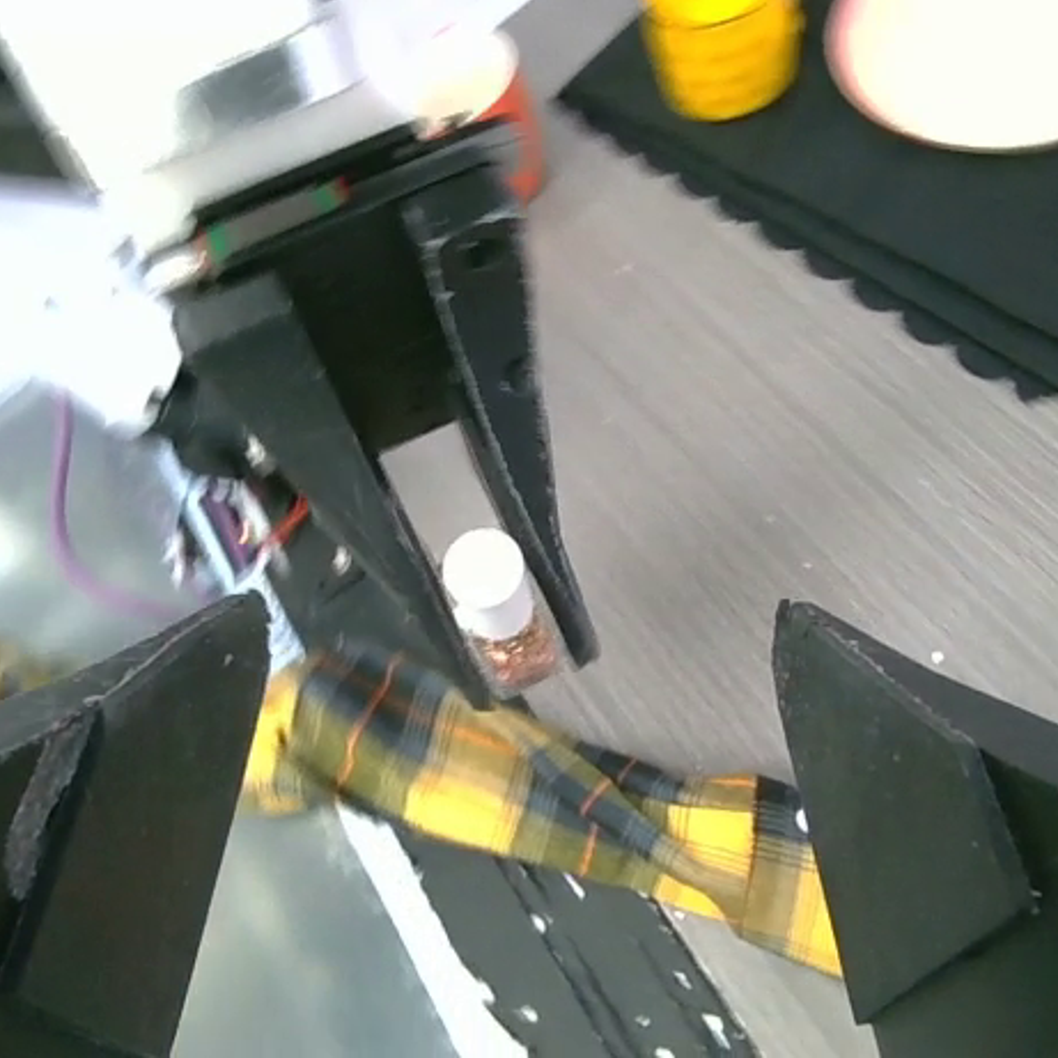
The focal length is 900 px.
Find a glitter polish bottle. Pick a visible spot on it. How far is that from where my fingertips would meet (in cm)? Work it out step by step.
Where the fingertips would meet: pixel (514, 615), depth ≈ 14.9 cm
Glitter polish bottle: pixel (485, 574), depth ≈ 17.7 cm
Forward = object depth - fingertip depth = 17.7 - 14.9 = 2.8 cm
Right of the fingertips ≈ -0.6 cm
Down from the fingertips ≈ -0.5 cm
Total distance = √(forward² + right² + down²) = √(2.8² + (-0.6)² + (-0.5)²) = 2.9 cm
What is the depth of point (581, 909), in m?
0.47
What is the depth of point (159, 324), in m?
0.47
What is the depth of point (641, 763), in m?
0.46
